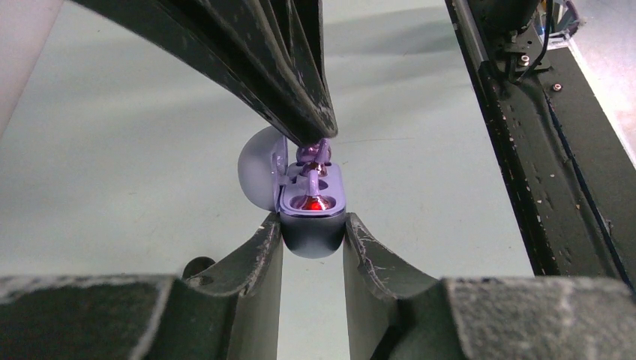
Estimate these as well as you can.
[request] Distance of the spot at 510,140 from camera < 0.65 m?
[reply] yes
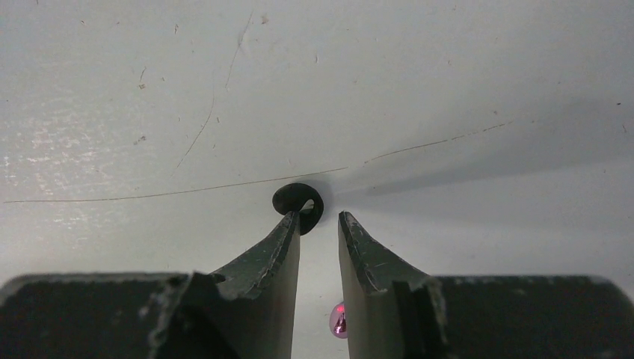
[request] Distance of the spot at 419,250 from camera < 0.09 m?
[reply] no
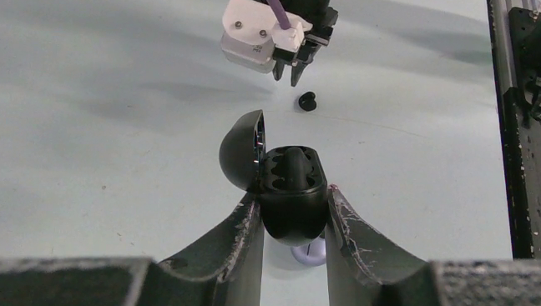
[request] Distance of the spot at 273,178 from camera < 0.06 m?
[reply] no
